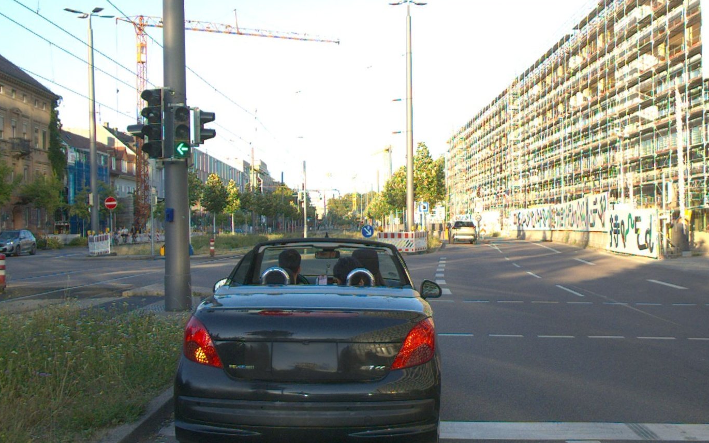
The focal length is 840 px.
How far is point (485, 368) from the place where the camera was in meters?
8.82

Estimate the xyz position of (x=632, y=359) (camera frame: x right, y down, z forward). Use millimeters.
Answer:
(3189, 1512, 9462)

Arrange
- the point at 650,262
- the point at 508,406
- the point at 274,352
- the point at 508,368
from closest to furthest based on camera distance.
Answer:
the point at 274,352 → the point at 508,406 → the point at 508,368 → the point at 650,262

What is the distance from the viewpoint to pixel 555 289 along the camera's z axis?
19.8 meters

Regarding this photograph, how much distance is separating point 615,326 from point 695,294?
276 inches

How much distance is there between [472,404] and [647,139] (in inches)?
2571

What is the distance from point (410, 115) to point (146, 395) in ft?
119

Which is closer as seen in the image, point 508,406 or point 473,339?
point 508,406

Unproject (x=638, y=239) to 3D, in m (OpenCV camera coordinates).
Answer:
(12.99, 0.80, 37.64)

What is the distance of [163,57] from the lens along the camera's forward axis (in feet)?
45.7

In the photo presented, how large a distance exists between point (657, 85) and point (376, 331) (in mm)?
69759

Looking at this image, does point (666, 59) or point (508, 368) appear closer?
point (508, 368)

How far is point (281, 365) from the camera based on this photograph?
15.9 ft

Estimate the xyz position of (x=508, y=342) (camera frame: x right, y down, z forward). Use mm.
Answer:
(2004, 1501, 10811)

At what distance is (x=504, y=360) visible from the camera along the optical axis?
9.49m

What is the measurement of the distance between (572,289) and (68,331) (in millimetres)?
13765

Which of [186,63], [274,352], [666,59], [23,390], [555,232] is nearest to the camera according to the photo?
[274,352]

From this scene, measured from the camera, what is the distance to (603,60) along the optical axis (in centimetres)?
7899

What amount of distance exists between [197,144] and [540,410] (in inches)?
345

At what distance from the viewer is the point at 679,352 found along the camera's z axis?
10.0 m

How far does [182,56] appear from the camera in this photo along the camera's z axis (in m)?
14.0

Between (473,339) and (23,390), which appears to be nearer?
(23,390)

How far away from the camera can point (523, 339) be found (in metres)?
11.1
